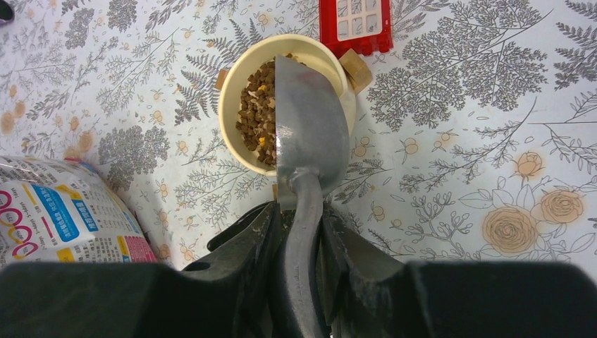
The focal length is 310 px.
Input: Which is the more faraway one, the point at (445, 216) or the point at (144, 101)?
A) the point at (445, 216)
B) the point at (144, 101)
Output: B
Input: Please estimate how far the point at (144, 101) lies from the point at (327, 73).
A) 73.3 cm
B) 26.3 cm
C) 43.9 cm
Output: B
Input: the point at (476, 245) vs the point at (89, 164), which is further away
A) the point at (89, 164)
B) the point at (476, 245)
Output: A
